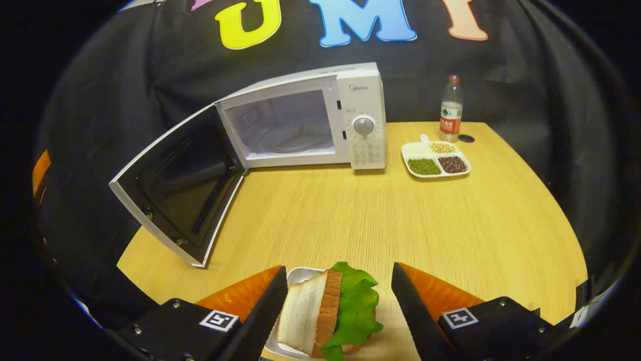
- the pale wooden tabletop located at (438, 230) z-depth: 283mm
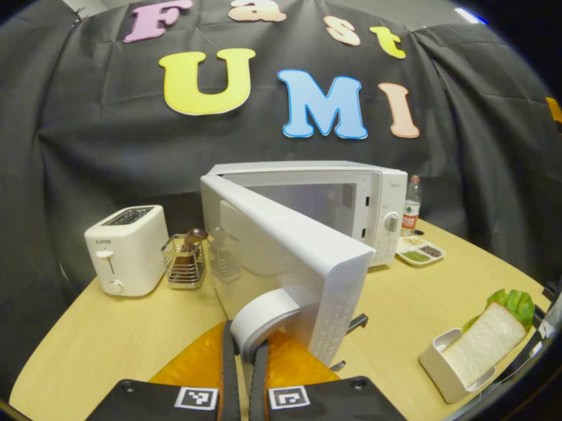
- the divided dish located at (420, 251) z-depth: 621mm
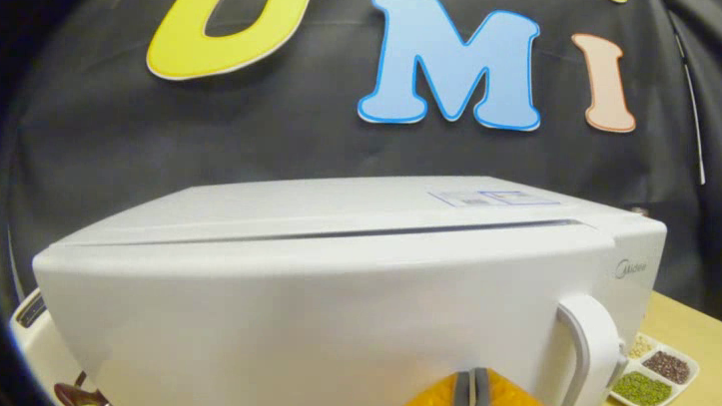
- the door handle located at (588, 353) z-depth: 101mm
